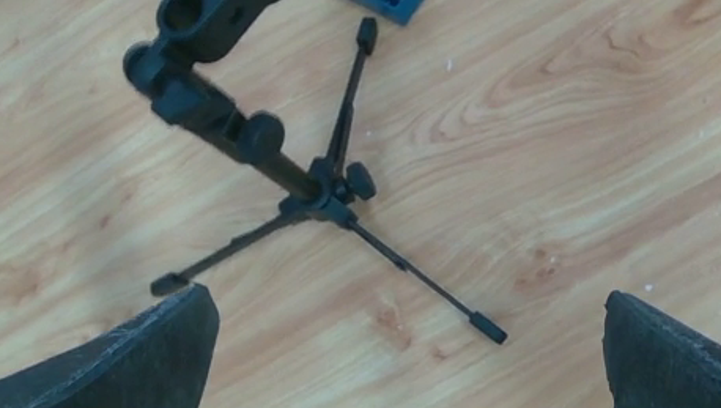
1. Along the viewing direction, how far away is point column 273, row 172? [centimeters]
Close to 32.3 centimeters.
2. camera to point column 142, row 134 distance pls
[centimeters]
Close to 47.3 centimeters.
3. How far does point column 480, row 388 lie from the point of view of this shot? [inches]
I'd say 14.1 inches.
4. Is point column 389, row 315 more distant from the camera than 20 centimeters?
yes
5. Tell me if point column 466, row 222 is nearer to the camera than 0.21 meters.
no
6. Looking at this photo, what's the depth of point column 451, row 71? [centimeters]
Roughly 41.4 centimeters from the viewpoint.
